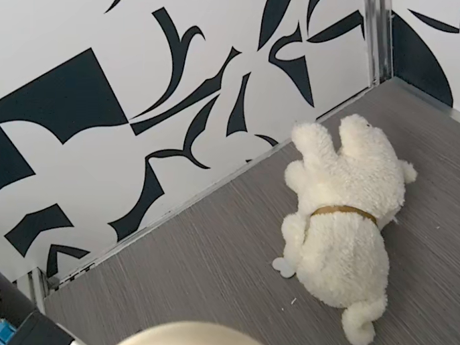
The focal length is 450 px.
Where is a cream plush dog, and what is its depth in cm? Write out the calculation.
Position in the image: (349, 186)
Edges: (320, 300), (363, 118)
Size in pixels = √((363 − 320)² + (300 − 118)²) = 187 px
Actual size ≈ 23.4 cm
Distance from the camera = focal length × actual size / size in pixels = 450 × 23.4 / 187 = 56.3 cm
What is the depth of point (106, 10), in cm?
62.2
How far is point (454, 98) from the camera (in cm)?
74.2
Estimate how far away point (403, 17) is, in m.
0.760
